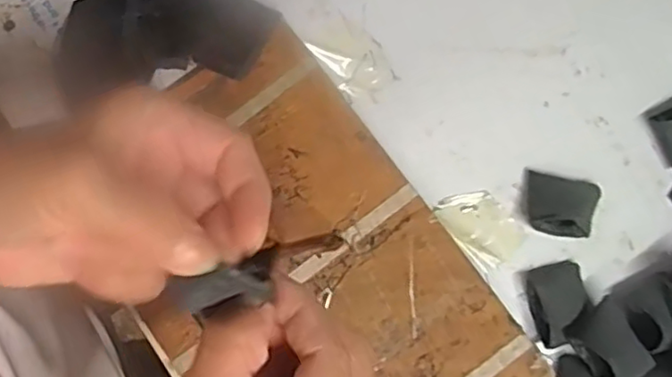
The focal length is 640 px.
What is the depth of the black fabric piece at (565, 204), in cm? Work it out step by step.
Edge pixels: (520, 198), (595, 213)
Real size ≈ 4.8 cm
Apparent size = sqrt((595 - 520)^2 + (213 - 198)^2) = 76 px
Distance = focal length * real size / apparent size = 640 * 4.8 / 76 = 40.4 cm
